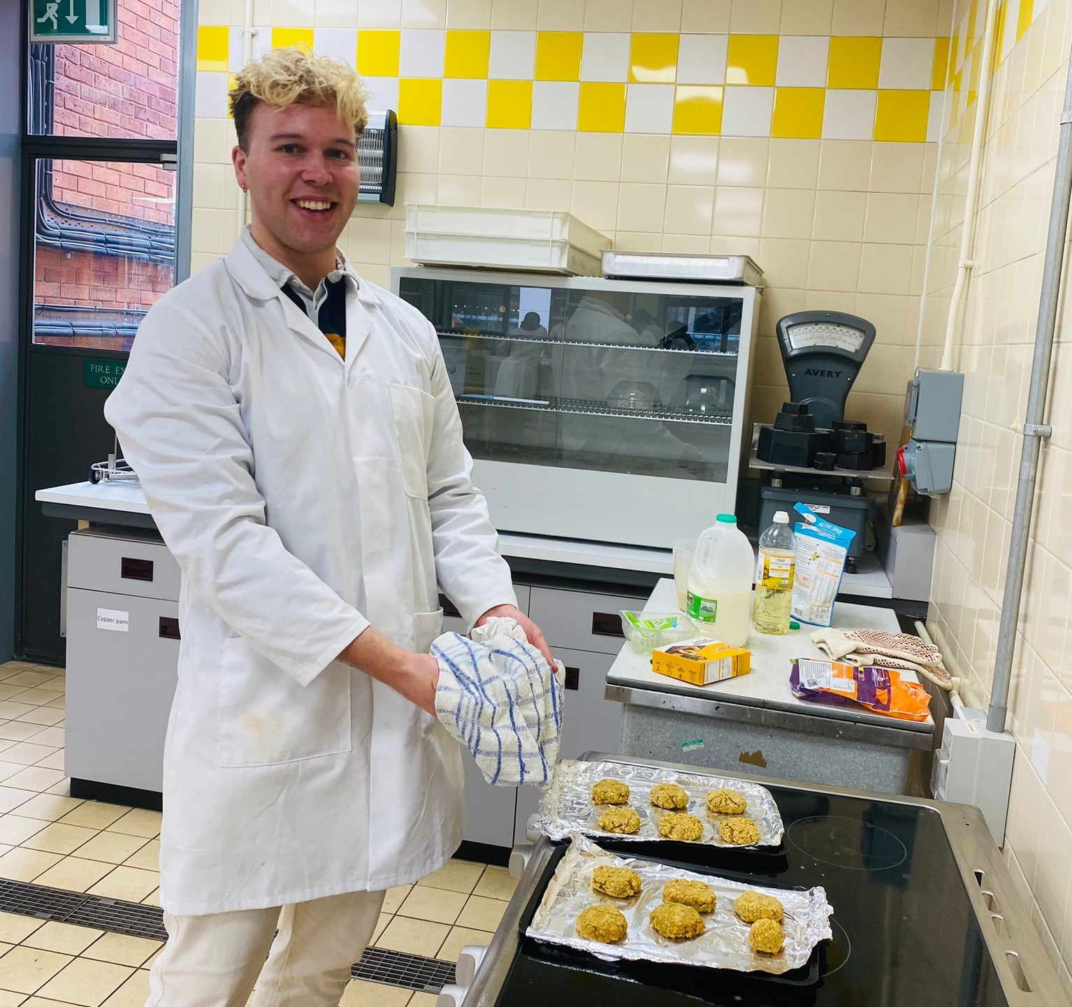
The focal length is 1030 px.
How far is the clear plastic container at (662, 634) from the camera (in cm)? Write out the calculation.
Opposite edges: (622, 630), (696, 634)
Physical size ≈ 14.7 cm
Apparent size = √((696 − 622)² + (634 − 630)²) = 74 px
Distance from the camera = focal length × physical size ÷ apparent size = 1030 × 14.7 ÷ 74 = 204.6 cm
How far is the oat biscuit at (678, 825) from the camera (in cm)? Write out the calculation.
Opposite edges: (658, 827), (703, 827)
Physical size ≈ 5.9 cm
Apparent size = 703 − 658 = 45 px
Distance from the camera = focal length × physical size ÷ apparent size = 1030 × 5.9 ÷ 45 = 135.0 cm
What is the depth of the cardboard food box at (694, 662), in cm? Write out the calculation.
Opposite edges: (651, 662), (751, 662)
Physical size ≈ 18.3 cm
Apparent size = 751 − 651 = 100 px
Distance from the camera = focal length × physical size ÷ apparent size = 1030 × 18.3 ÷ 100 = 188.5 cm
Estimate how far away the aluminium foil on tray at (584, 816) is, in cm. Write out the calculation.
Opposite edges: (528, 821), (784, 832)
Physical size ≈ 35.3 cm
Apparent size = √((784 − 528)² + (832 − 821)²) = 256 px
Distance from the camera = focal length × physical size ÷ apparent size = 1030 × 35.3 ÷ 256 = 142.0 cm
